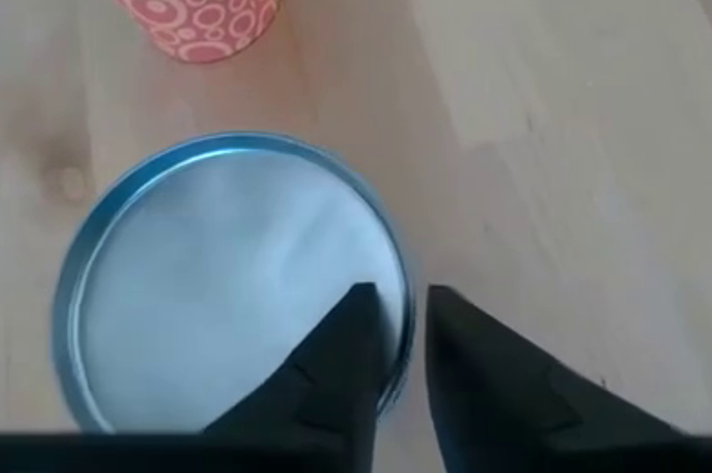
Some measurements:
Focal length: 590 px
Which way should you move, and how far in each direction, so you point directly at the can located at (233, 233)?
3.3cm to the left / 1.3cm up
From this vantage point, how far off is the can located at (233, 233)?
11.6cm
